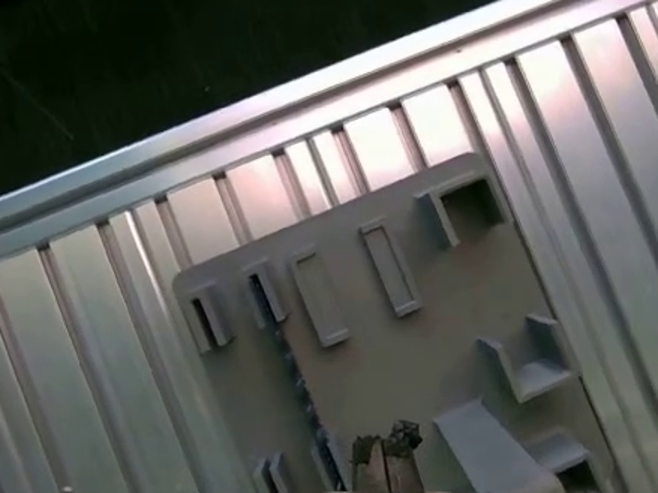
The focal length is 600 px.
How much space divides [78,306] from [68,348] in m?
0.03

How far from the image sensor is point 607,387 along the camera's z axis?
1.206 feet

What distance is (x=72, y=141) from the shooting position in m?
1.17

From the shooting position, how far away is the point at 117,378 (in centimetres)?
37.1

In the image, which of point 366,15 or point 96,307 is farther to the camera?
point 366,15

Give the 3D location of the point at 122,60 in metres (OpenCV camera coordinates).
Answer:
(-0.410, -0.369, 1.165)

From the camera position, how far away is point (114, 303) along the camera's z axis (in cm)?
37.1

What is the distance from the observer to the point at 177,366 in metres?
0.37

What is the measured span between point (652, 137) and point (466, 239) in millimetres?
137

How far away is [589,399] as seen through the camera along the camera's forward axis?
368mm

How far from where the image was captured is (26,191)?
37.1 centimetres

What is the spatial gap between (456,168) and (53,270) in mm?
260

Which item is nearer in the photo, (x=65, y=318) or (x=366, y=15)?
(x=65, y=318)

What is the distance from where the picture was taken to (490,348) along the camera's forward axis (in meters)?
0.34

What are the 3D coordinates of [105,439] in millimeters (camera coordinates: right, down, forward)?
(-136, 118, 371)

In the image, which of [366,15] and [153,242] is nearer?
[153,242]

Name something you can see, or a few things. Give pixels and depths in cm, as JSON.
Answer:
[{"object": "holder plate", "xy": [418, 355], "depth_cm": 36.3}]

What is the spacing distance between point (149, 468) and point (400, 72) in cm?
29.0
